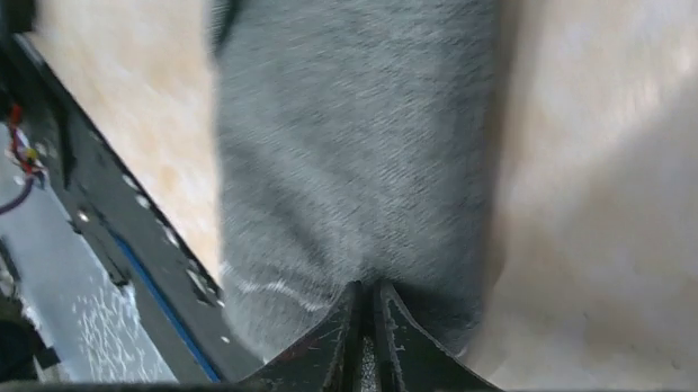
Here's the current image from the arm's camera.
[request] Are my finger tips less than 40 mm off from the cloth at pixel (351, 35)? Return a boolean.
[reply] False
